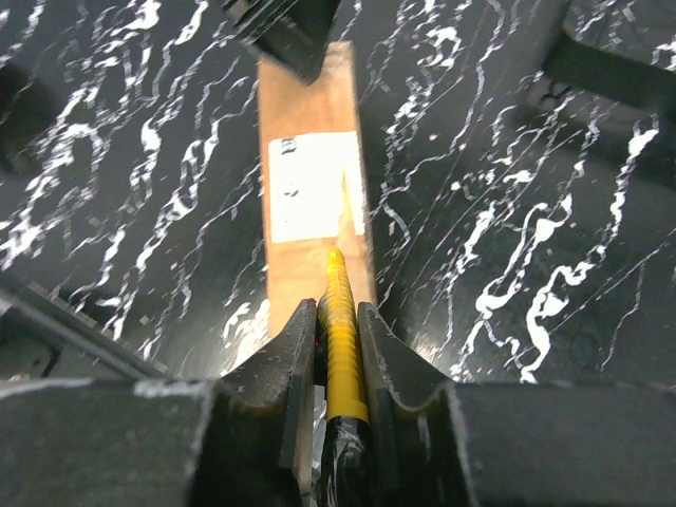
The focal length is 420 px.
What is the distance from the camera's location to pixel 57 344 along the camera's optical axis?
37.3 centimetres

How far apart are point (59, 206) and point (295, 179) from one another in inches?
10.43

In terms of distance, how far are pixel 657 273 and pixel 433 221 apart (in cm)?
17.8

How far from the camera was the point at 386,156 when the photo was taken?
14.40 inches

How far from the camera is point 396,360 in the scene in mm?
91

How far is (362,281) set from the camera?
27.3 centimetres

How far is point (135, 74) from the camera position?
0.41 m

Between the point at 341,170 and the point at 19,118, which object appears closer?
the point at 341,170

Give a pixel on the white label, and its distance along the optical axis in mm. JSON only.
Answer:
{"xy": [311, 184], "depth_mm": 291}

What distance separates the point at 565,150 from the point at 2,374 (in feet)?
1.76

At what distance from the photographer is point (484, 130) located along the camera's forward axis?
14.13 inches

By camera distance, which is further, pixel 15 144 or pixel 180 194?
pixel 15 144

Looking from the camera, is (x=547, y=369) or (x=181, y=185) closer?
(x=547, y=369)

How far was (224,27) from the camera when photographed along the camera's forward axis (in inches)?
16.18

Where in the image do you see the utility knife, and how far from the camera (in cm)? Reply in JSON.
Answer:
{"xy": [341, 364], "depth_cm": 10.8}

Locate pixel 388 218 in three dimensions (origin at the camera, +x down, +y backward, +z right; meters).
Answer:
(-0.034, -0.356, 0.039)

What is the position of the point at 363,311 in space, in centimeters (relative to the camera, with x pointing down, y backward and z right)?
(1.7, -13.1, 0.7)

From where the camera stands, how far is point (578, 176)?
342 mm

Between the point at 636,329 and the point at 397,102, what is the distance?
0.27m
